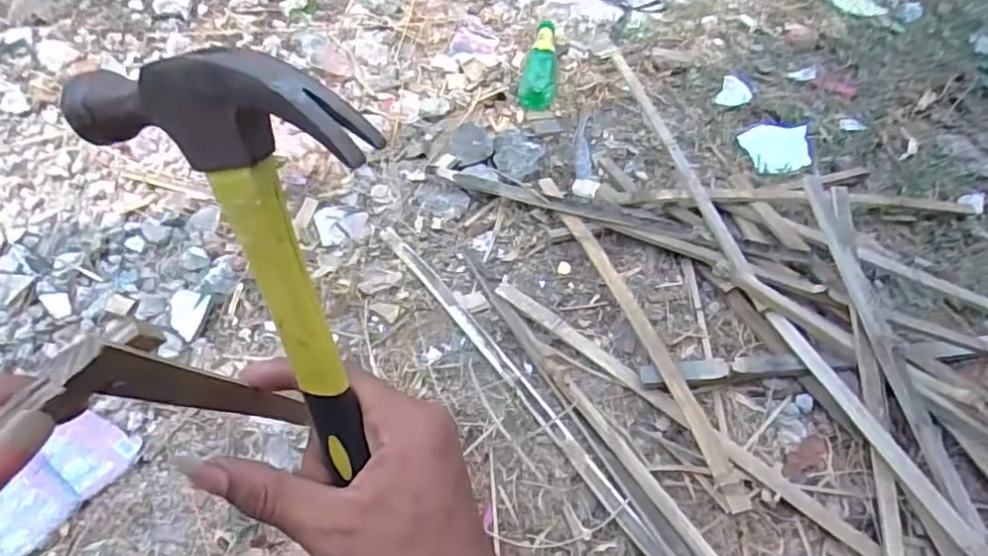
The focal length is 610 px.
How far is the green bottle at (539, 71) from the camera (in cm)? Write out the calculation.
Endpoints: (549, 20), (531, 111)
True size ≈ 15.9 cm
Size in the image = √((549 - 531)² + (111 - 20)²) = 93 px
Distance = focal length · true size / size in the image = 610 · 15.9 / 93 = 104.3 cm
